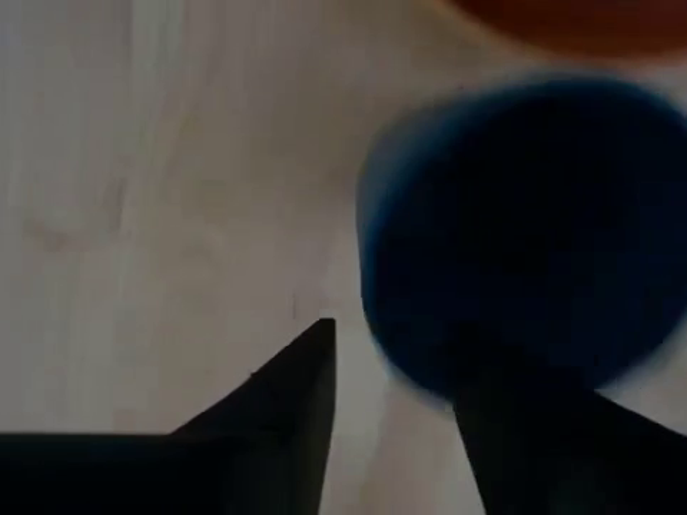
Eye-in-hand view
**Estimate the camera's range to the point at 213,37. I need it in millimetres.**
About 172 millimetres.

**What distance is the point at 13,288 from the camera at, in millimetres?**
About 196 millimetres.

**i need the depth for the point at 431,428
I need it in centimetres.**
About 24.1 centimetres.

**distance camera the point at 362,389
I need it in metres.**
About 0.229 metres.

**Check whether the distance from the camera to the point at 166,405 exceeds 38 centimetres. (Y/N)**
N.

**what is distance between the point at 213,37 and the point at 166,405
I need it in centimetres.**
About 16.5 centimetres.

